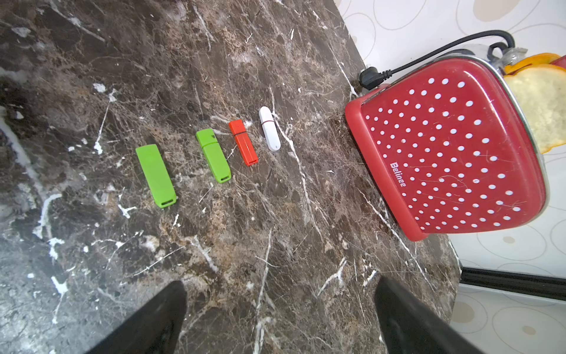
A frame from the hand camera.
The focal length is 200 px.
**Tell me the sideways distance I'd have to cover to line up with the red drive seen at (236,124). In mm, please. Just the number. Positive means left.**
59

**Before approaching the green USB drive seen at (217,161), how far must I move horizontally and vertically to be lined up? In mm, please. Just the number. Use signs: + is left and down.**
(76, -2)

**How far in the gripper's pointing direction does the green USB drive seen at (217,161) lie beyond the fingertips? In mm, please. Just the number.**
143

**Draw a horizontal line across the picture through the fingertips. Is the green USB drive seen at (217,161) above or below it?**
above

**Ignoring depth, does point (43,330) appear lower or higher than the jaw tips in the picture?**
lower

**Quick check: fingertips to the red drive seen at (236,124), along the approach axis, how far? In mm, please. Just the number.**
185

